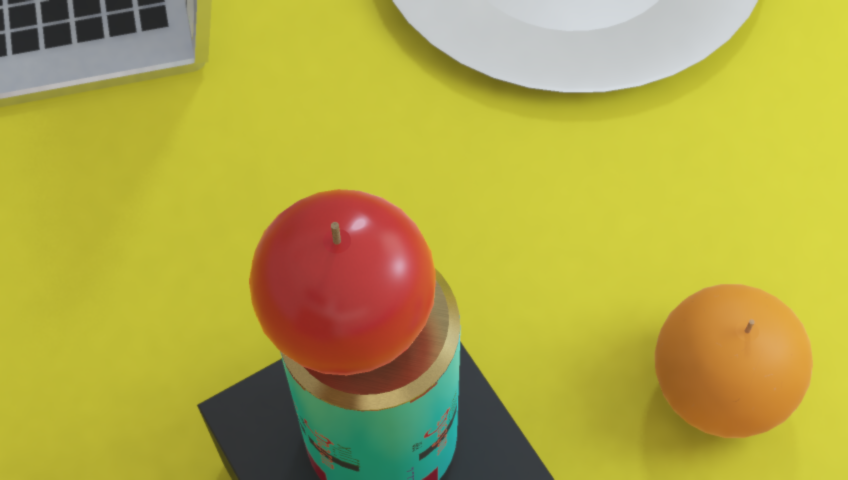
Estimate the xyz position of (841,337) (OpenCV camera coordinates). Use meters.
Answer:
(0.219, 0.051, 0.684)

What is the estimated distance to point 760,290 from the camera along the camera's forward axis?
63.3cm

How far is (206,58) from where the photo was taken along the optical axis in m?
0.760

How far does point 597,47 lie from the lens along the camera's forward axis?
763mm

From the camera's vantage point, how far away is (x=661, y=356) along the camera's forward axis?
0.633 meters

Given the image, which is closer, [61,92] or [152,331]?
[152,331]

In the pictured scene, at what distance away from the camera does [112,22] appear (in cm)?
77.2

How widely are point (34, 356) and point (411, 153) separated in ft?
0.765

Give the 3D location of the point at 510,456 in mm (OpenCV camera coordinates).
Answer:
(38, 94, 568)

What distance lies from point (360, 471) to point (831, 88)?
1.319 feet

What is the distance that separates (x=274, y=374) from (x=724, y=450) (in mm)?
233

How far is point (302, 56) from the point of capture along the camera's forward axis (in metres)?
0.775

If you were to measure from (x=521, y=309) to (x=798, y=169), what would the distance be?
181 millimetres

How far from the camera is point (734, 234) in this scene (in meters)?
0.714

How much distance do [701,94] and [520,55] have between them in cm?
10.8

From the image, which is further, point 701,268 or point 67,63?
point 67,63

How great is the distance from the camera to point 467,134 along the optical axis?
0.747 m

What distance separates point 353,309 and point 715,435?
289 millimetres

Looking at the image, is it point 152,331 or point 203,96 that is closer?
point 152,331

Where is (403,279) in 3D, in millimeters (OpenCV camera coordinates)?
(-7, 13, 418)

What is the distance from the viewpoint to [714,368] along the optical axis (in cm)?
60.8
